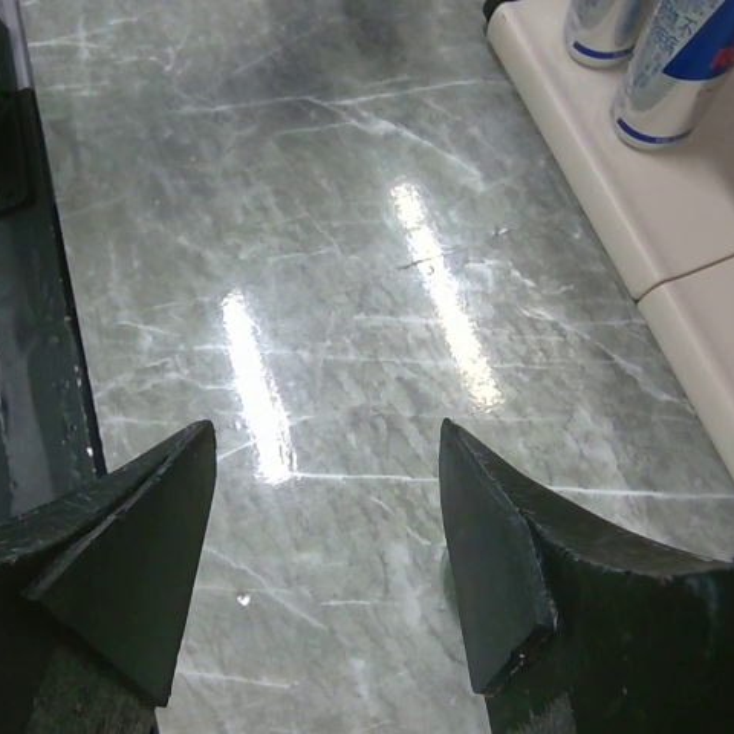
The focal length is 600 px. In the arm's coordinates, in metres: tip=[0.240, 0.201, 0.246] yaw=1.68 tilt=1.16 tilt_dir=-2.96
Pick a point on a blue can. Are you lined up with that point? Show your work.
Blue can: at (695, 38)
Going straight down, the gripper lands at: (403, 497)
Offset right in the image ≈ 0.159 m
Offset up in the image ≈ 0.209 m
Image right, in the arm's axes = (cos(yaw), sin(yaw)) = (cos(1.68), sin(1.68)) = (-0.109, 0.994)
Image up, in the arm's axes = (-sin(yaw), cos(yaw)) = (-0.994, -0.109)
Move = offset right · image right + offset up · image up = 0.159 · (-0.109, 0.994) + 0.209 · (-0.994, -0.109) = (-0.225, 0.135) m
Target = tip + move = (0.240, 0.201) + (-0.225, 0.135) = (0.015, 0.336) m
Length of the move = √((-0.225)² + 0.135²) = 0.262 m
Lined up (within 0.02 m)? 0.262 ≥ 0.02, so no
